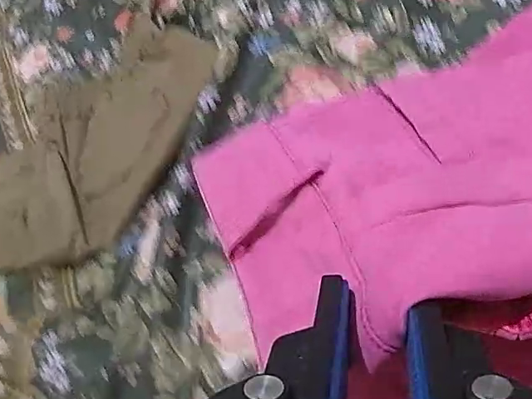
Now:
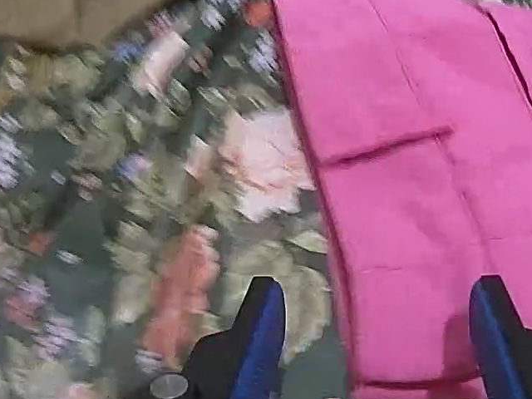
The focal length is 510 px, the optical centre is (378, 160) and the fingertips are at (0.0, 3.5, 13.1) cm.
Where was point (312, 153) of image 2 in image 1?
[251, 313]
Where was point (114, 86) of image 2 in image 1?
[124, 282]
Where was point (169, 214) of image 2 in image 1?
[187, 382]
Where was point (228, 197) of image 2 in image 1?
[211, 364]
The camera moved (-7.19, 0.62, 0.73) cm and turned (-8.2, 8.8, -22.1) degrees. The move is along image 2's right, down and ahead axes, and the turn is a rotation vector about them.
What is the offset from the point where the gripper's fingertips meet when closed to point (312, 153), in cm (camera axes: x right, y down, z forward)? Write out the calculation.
Same point in image 1: (251, 313)
Lens distortion: noticeable, but triangulation still works here
With the camera's turn undone = (251, 313) rotated by (8.2, -8.8, 22.1) degrees = (133, 169)
Disparity in x = 133 − 312 = -179 px
Pixels from centre = 133 − 378 = -245 px
Depth = (focal length × move right − pixels from centre × move ahead) / disparity = (510 × (-7.19) − (-245) × 0.73) / (-179) = (-3666.9 − (-178.85)) / (-179) = -3488.05 / (-179) = 19.5 cm
Right of the camera = (x − centre x) × depth / focal length = (312 − 378) × 19.5 / 510 = -2.5 cm
Down from the camera = (y − centre y) × depth / focal length = (153 − 160) × 19.5 / 510 = -0.3 cm
Offset = (right, down, depth) − fingertips = (-2.5, -0.3, 19.5) − (0.0, 3.5, 13.1) = (-2.5, -3.8, 6.4) cm
Is that point where the fingertips would close? no
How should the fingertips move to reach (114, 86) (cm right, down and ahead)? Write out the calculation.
Same point in image 1: (124, 282)
Lens distortion: too large to triangulate
Depth ≈ 30.3 cm
Right of the camera ≈ -17.5 cm
Down from the camera ≈ -4.9 cm
Offset = (right, down, depth) − fingertips = (-17.5, -4.9, 30.3) − (0.0, 3.5, 13.1) = (-17.5, -8.4, 17.2) cm
Is that point where the fingertips would close? no
